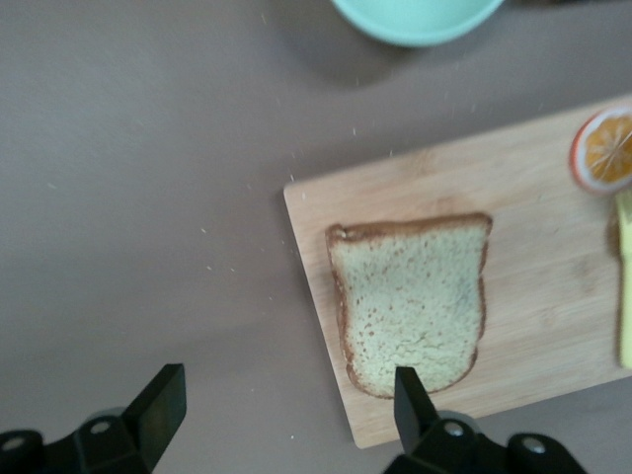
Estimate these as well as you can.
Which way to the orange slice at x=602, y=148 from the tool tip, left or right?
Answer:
right
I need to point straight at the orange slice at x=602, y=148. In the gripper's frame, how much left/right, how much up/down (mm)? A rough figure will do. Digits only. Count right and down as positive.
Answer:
(213, -111)
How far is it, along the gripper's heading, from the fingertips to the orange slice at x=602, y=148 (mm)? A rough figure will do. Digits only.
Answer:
116
